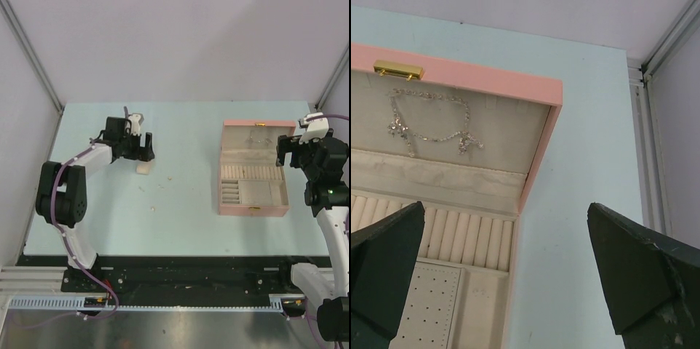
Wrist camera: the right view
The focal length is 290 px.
[request] In the photo, does the gold clasp located at [399, 70] appear to the left of the hand? Answer yes or no.
[reply] Yes.
